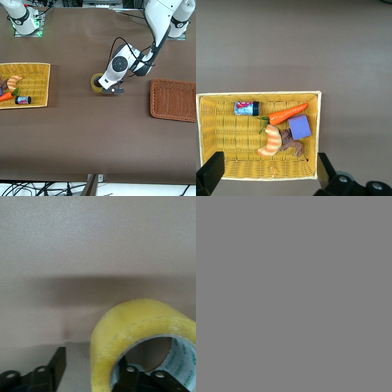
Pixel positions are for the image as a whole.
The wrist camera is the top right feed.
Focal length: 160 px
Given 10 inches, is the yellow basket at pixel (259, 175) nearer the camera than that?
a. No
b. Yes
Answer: a
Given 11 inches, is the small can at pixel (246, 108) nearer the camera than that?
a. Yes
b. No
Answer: b
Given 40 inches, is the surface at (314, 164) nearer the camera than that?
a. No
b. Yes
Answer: b
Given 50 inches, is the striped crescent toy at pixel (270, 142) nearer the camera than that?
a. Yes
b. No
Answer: a
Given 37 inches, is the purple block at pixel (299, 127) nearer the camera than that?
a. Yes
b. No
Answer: a
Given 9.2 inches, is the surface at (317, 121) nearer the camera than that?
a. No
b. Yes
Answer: a
